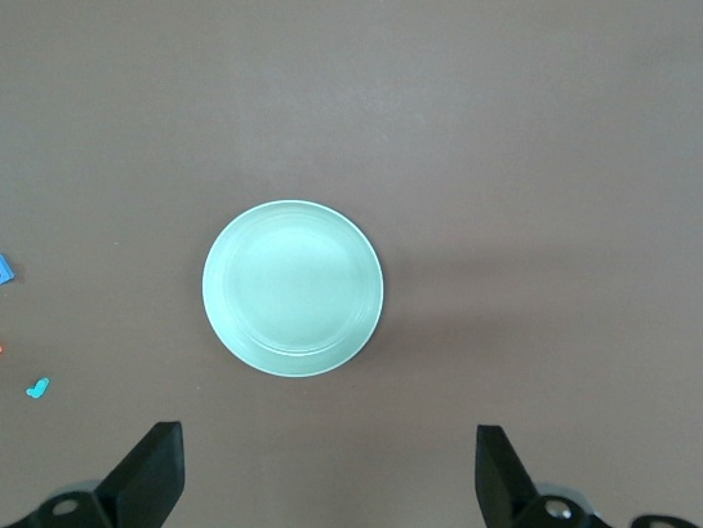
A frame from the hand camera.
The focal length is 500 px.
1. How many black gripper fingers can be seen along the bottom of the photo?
Two fingers
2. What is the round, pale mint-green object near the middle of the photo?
It is a plate.
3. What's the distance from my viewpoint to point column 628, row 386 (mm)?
569
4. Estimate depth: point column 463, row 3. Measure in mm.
509
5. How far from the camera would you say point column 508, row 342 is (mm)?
568
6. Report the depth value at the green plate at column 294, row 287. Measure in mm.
569
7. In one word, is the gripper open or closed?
Open
